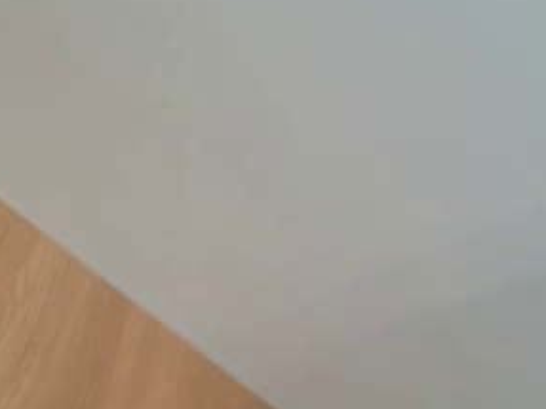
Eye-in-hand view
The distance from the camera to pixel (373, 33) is 450 mm.
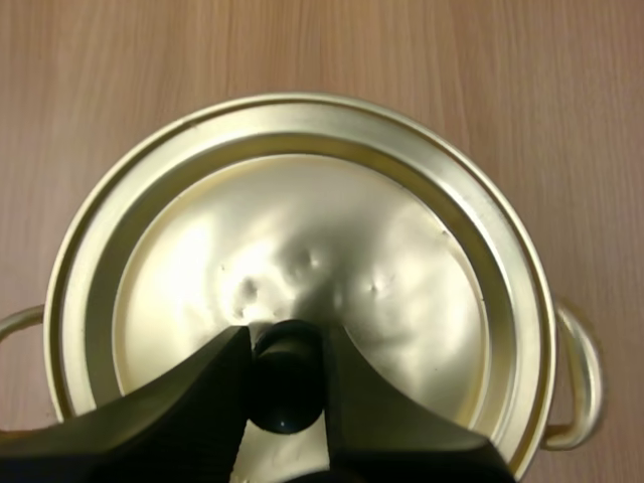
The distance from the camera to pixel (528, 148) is 217 mm.
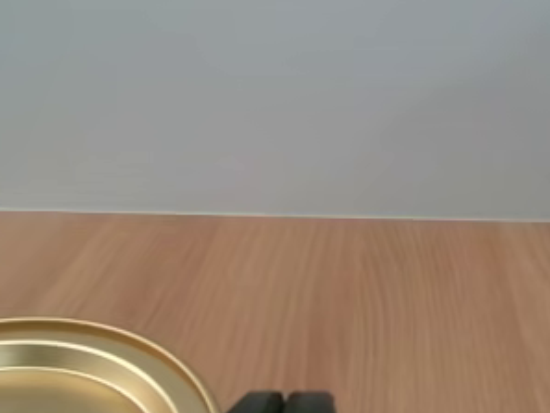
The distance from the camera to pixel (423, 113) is 462 mm.
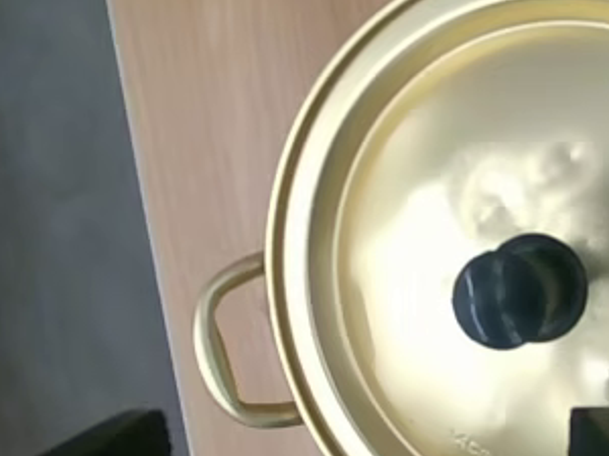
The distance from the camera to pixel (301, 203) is 241 mm.
